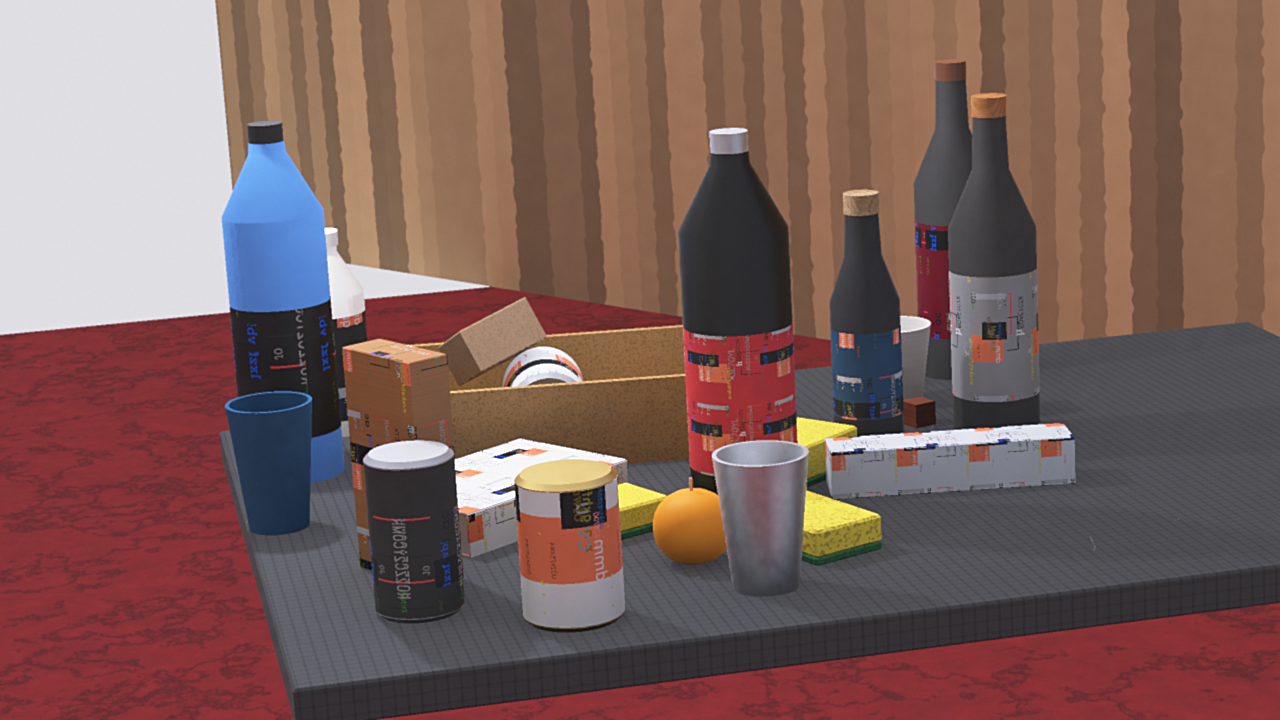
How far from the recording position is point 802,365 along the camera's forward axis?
5997 millimetres

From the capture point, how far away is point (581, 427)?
2.336 meters

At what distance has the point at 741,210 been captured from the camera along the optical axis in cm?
210.3

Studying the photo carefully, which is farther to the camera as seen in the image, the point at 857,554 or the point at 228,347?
the point at 228,347

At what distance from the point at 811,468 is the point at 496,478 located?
26.5 centimetres

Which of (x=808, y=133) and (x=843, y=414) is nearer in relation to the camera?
(x=843, y=414)

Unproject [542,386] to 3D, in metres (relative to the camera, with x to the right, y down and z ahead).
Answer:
(-0.084, 0.023, 2.325)

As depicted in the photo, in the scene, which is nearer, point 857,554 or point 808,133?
point 857,554

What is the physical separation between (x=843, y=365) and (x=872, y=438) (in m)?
0.086

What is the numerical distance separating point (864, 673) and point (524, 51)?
304.1 centimetres

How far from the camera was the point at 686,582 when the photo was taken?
6.613 ft

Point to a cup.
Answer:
(273, 459)

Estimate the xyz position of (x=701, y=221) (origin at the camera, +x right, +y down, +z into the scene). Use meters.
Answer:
(0.048, -0.109, 2.109)

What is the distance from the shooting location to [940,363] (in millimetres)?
2575

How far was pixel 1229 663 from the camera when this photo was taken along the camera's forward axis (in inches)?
158.12

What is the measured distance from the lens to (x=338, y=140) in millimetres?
7363

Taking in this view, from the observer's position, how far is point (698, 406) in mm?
2145

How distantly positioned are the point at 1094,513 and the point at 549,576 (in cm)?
47.9
